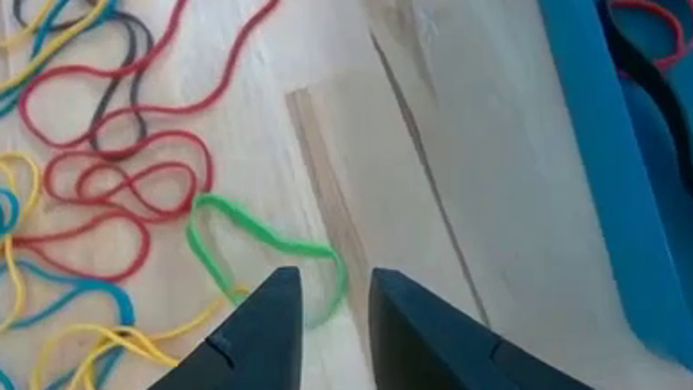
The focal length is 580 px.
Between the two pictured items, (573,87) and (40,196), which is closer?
(573,87)

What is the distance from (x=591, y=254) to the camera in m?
0.21

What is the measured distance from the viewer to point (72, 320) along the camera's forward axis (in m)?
0.23

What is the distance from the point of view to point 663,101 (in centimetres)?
21.5

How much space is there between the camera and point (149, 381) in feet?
0.73

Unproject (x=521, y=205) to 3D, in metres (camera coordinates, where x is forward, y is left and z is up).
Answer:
(0.222, -0.063, -0.004)

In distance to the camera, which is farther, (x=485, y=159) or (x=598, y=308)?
(x=485, y=159)

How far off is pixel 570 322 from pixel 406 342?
0.14 m

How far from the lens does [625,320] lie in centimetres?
20.5

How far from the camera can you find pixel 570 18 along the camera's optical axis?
7.46 inches

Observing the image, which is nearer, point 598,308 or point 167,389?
point 167,389

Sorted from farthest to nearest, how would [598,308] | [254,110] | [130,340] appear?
[254,110], [130,340], [598,308]

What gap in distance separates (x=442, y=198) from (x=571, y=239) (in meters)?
0.05

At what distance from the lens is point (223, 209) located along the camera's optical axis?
0.785 feet

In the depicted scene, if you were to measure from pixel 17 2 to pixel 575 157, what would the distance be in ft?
0.92

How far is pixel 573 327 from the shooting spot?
207mm

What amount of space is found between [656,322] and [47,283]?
0.23 meters

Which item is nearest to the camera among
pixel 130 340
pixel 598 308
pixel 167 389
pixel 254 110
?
pixel 167 389

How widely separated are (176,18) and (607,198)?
20.1 cm

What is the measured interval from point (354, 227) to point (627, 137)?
104 millimetres

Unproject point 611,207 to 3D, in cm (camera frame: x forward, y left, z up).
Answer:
(19.3, -8.3, -0.4)

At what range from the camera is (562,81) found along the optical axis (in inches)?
9.13

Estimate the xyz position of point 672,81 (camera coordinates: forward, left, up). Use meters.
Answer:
(0.225, -0.118, 0.041)
